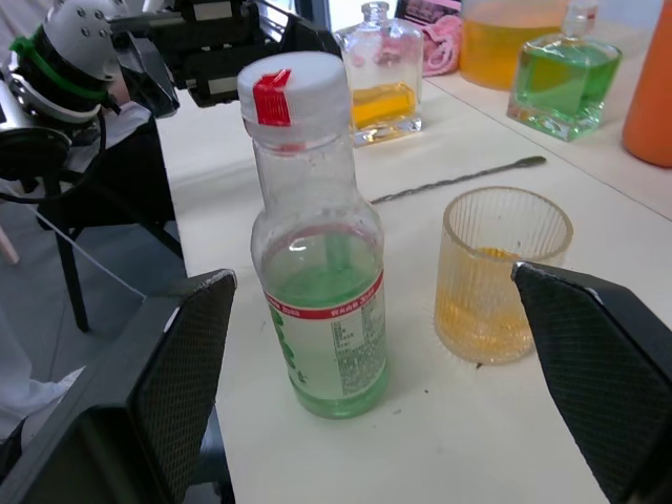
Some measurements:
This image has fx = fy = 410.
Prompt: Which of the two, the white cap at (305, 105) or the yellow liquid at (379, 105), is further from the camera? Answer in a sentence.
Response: Of the white cap at (305, 105) and the yellow liquid at (379, 105), the more distant from the viewpoint is the yellow liquid.

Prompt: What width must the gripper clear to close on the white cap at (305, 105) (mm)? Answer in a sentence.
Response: The real-world width of the white cap at (305, 105) is close to 37 millimetres.

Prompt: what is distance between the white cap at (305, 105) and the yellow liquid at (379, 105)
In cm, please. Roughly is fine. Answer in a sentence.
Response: Measured point to point, the white cap at (305, 105) and the yellow liquid at (379, 105) are 36 centimetres apart.

